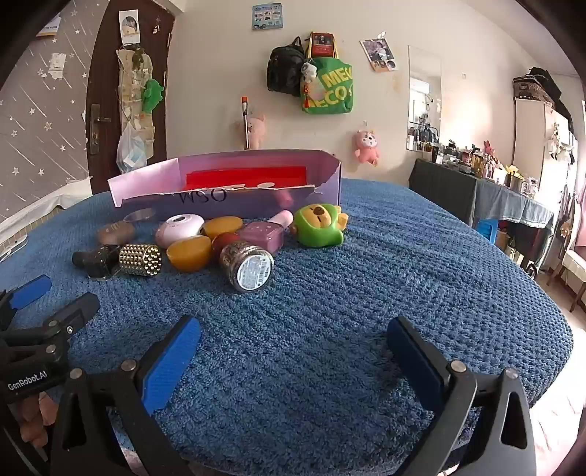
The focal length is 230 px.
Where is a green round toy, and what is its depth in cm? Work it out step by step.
Location: (318, 225)
Edge pixels: (293, 219), (342, 230)
Span in the image = sqrt((342 - 293)**2 + (230 - 219)**2) = 50 px
Physical span ~ 4.3 cm
Distance from the camera = focal length * physical span / span in the image = 230 * 4.3 / 50 = 19.8 cm
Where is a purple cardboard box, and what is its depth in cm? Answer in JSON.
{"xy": [155, 185], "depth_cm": 35.1}
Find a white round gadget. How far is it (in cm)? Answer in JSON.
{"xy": [180, 227], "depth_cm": 18.6}
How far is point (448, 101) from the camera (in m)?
1.15
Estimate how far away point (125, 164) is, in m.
0.84
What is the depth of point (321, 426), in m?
0.07
